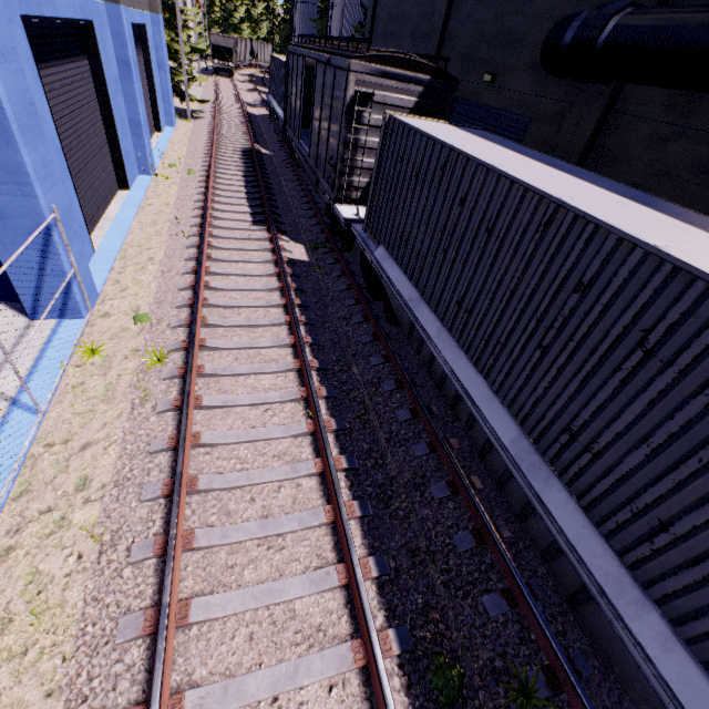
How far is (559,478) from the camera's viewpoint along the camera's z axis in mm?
3938

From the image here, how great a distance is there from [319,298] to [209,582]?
678cm

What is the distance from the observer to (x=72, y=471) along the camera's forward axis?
4953mm

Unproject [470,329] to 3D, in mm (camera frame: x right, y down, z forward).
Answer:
(1754, -378, 5371)

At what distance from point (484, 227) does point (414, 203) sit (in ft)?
7.18

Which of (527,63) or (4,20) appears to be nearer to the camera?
(4,20)

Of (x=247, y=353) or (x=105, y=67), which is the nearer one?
(x=247, y=353)

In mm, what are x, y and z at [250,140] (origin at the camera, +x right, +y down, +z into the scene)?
(-6182, -12793, 21156)

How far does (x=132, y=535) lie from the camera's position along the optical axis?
4.41m

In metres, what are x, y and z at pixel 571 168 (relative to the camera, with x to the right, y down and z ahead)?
(3.55, -3.04, 5.81)

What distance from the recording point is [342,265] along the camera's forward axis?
10.8 m

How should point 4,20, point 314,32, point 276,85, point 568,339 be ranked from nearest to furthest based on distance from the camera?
point 568,339
point 4,20
point 276,85
point 314,32

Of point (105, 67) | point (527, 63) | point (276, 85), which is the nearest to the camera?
point (527, 63)

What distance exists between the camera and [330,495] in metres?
5.08

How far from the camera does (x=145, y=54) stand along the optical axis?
1770 cm

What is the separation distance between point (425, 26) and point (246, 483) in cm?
1878

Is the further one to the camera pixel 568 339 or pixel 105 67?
pixel 105 67

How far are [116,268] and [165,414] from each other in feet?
17.5

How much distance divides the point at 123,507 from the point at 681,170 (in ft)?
35.7

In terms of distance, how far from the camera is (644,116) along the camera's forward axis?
7223mm

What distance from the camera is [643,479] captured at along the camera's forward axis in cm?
316

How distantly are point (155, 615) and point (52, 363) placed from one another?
486 centimetres

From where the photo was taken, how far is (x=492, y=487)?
226 inches
